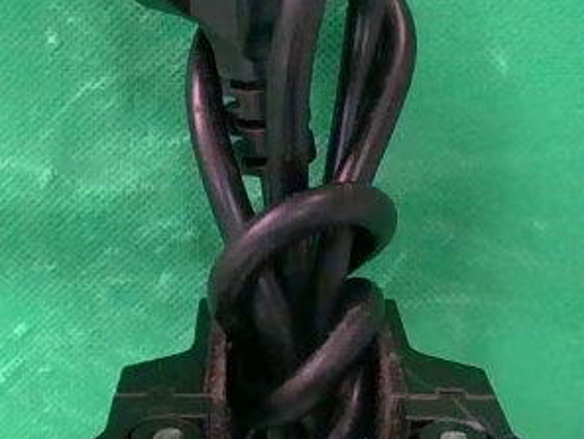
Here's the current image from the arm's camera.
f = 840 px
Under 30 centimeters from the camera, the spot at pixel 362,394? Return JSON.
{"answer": true}
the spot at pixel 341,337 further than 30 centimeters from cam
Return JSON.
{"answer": false}
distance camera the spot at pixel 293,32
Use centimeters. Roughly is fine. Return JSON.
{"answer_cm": 13}
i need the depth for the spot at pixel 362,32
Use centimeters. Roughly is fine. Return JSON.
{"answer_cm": 15}
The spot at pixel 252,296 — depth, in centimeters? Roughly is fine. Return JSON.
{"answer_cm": 14}
